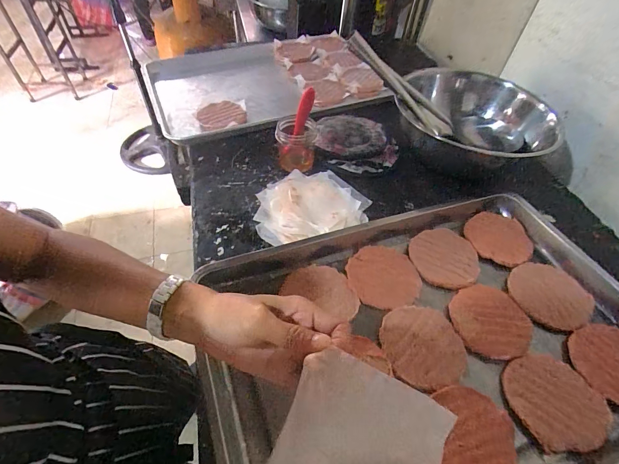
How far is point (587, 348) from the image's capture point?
1.477 ft

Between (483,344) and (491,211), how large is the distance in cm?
26.5

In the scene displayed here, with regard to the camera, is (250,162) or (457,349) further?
(250,162)

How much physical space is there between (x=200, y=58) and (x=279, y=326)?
3.264 ft

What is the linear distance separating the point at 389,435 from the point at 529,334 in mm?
350

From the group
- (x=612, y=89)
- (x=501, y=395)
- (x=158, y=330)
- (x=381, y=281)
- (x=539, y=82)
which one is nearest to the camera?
(x=158, y=330)

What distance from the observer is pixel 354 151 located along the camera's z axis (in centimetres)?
69.9

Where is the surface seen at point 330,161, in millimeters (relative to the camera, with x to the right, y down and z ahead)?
(44, -145, 687)

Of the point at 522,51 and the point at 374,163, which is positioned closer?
the point at 374,163

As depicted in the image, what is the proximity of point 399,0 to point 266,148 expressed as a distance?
0.823 metres

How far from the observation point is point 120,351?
0.453m

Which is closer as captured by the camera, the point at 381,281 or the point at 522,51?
the point at 381,281

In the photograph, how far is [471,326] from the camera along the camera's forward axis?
0.468 meters

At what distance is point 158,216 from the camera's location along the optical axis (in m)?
1.770

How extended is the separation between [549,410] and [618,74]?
2.012 ft

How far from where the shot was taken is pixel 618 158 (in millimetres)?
643

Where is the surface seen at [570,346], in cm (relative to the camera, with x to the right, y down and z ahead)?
(35.6, 15.6, 45.4)

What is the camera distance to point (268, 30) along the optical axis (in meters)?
1.360

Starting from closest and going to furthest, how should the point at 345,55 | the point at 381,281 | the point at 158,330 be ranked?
the point at 158,330 → the point at 381,281 → the point at 345,55

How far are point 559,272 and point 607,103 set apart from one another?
385 millimetres

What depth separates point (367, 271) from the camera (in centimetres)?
51.8

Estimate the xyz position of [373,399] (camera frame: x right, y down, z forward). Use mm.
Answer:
(44, 114, 227)

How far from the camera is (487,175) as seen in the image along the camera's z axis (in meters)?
0.611
